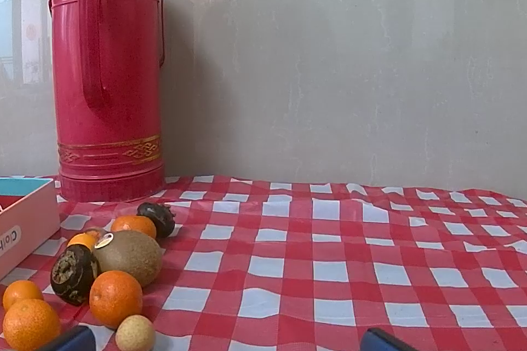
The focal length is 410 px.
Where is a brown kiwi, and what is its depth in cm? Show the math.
Pixel: (129, 251)
Endpoints: (98, 243), (160, 266)
Size in pixels = sqrt((160 - 98)^2 + (266 - 243)^2) = 66 px
Physical size ≈ 5.3 cm
Depth = focal length * physical size / size in pixels = 410 * 5.3 / 66 = 32.9 cm
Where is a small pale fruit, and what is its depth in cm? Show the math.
Pixel: (135, 335)
Endpoints: (115, 336), (155, 336)
Size in pixels = 155 - 115 = 40 px
Physical size ≈ 2.5 cm
Depth = focal length * physical size / size in pixels = 410 * 2.5 / 40 = 25.6 cm
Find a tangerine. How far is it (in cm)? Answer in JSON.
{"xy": [117, 293], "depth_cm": 26.1}
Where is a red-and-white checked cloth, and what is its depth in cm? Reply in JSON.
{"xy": [269, 288], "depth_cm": 32.5}
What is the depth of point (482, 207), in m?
0.501
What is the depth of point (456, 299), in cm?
30.0
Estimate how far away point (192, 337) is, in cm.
26.6
